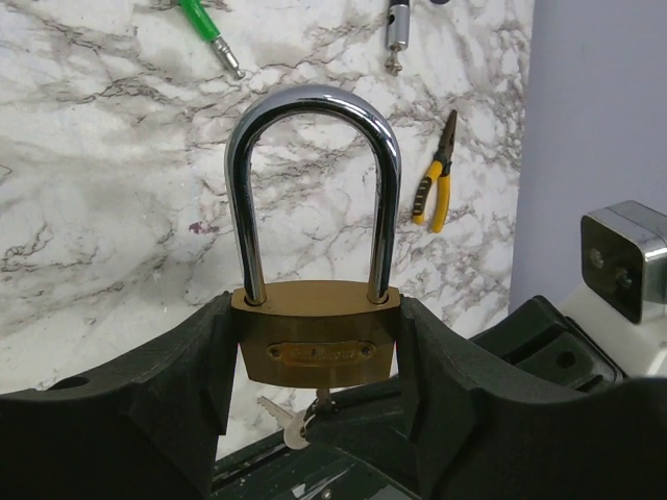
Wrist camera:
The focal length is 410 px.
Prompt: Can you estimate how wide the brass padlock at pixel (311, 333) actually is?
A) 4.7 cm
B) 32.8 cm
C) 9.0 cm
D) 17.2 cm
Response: A

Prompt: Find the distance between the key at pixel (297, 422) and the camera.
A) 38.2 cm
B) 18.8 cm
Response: B

